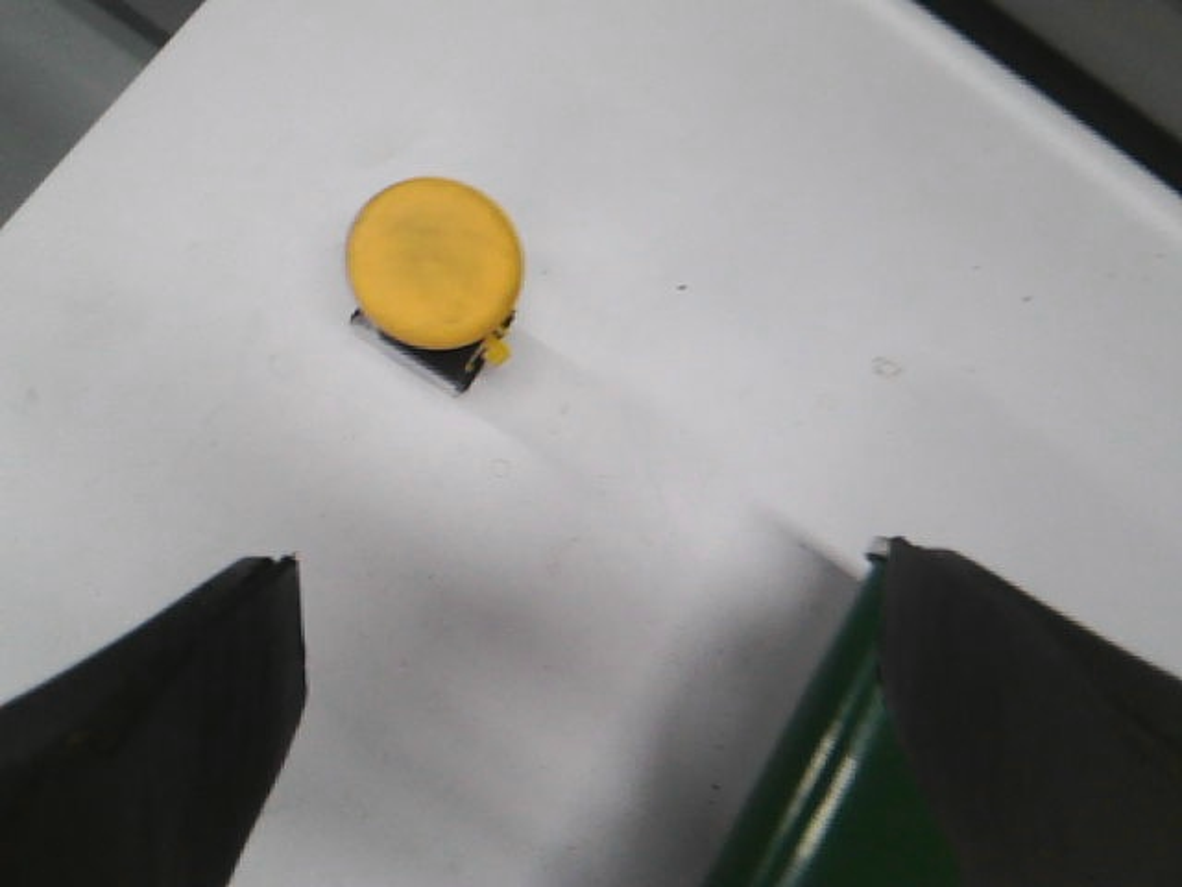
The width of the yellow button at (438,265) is 3.9 cm.
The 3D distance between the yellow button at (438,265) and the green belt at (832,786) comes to 13.9 cm.
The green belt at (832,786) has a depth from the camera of 19.6 cm.
